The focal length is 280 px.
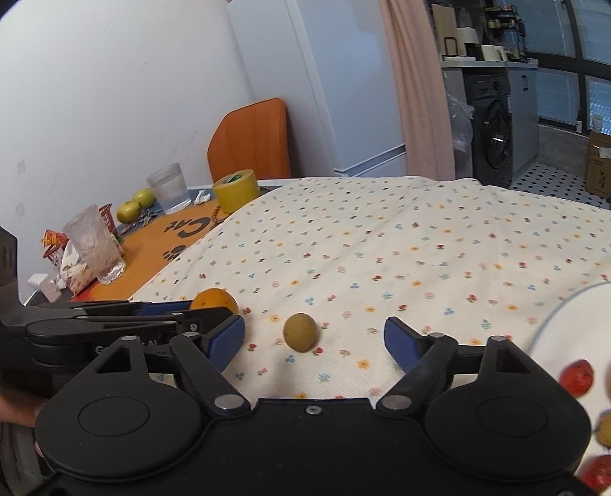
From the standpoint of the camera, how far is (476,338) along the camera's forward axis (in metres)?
0.169

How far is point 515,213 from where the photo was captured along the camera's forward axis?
0.269 meters

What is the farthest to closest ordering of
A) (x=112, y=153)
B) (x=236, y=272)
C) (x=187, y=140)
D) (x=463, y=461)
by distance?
(x=187, y=140)
(x=112, y=153)
(x=236, y=272)
(x=463, y=461)

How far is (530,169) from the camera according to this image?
1766 mm

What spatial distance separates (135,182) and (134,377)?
4.151 ft

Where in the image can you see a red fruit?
[577,377]

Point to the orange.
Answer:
(213, 300)

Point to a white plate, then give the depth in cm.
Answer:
(554, 328), 11.7 cm

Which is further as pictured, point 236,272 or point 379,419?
point 236,272

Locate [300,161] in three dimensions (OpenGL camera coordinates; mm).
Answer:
(-54, 356, -1085)

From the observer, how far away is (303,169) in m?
1.091

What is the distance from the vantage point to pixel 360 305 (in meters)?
0.228

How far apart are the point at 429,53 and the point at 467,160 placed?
62.8 centimetres

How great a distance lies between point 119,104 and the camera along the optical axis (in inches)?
34.23

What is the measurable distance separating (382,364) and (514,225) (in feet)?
0.708

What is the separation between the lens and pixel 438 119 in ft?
3.246

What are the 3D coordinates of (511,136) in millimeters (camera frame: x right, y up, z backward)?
(1305, 773, -1443)

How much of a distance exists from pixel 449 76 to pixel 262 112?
91.8 cm

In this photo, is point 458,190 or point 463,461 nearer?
point 463,461

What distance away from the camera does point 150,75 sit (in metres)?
0.897
